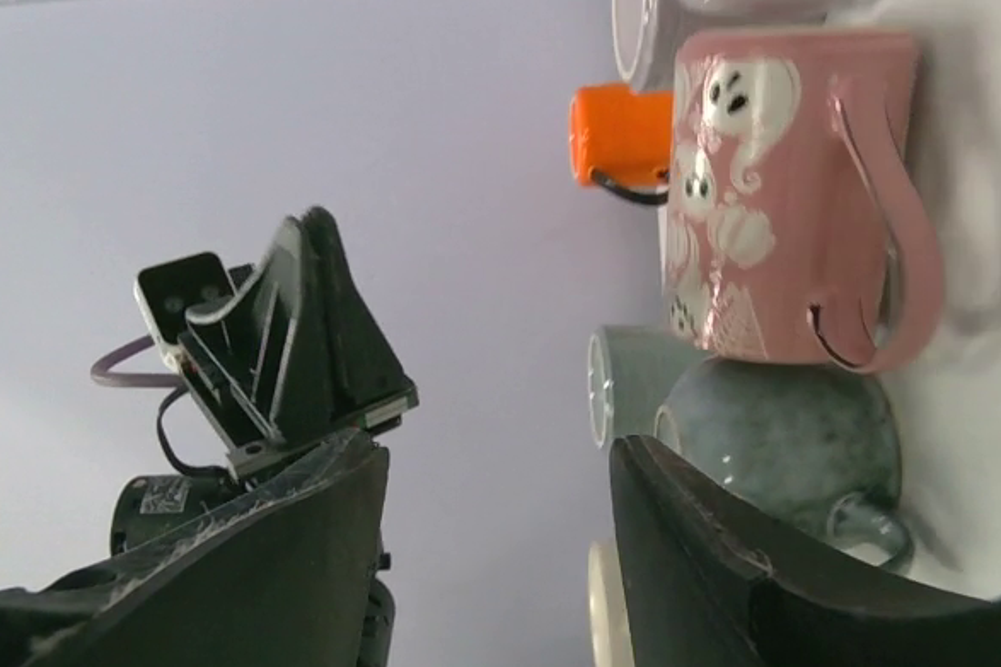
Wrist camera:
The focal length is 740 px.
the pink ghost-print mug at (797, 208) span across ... 8.6 cm
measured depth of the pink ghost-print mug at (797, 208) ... 25.3 cm
